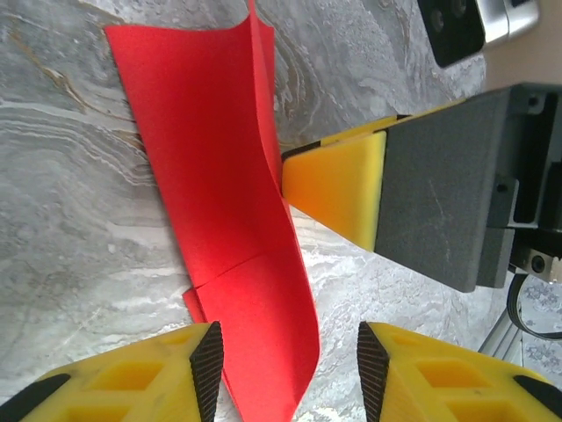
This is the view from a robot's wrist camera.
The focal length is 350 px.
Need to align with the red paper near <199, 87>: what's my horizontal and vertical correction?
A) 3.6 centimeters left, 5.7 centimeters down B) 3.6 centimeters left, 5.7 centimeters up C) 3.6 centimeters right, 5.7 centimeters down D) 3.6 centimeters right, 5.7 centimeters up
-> B)
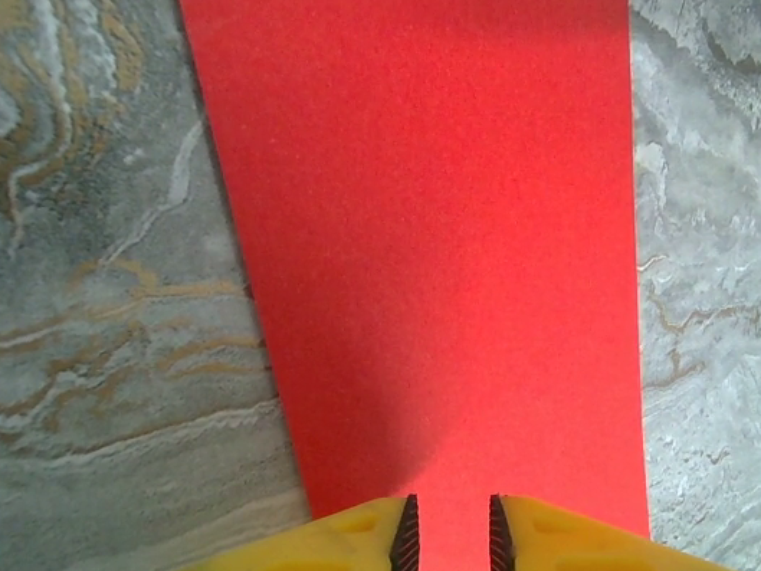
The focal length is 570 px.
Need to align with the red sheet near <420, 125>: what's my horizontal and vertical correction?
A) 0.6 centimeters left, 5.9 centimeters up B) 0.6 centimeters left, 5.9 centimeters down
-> A)
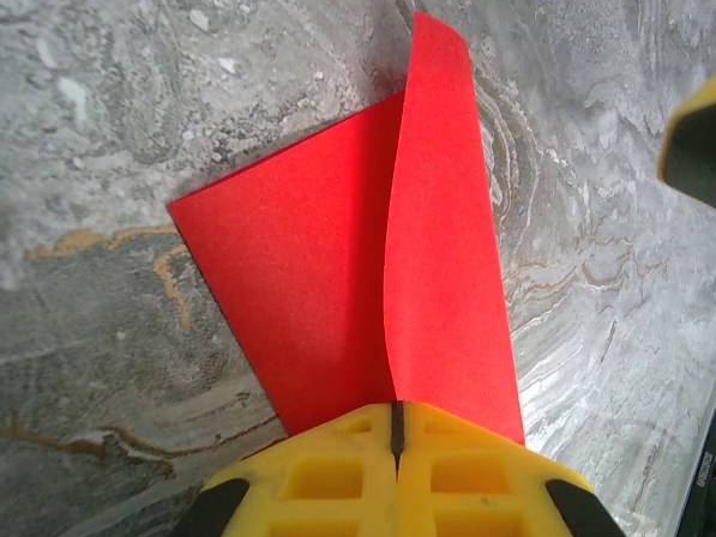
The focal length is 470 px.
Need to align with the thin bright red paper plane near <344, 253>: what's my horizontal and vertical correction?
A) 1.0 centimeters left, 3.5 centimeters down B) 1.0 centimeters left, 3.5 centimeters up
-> B)
